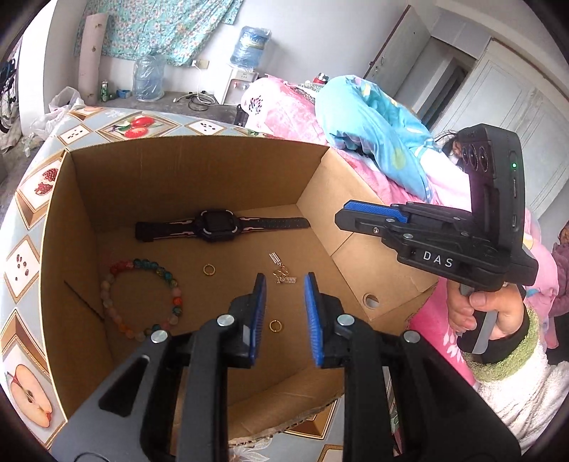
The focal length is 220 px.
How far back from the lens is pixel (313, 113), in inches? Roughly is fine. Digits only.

23

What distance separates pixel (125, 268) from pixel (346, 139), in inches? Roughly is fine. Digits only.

19

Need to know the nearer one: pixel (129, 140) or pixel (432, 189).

pixel (129, 140)

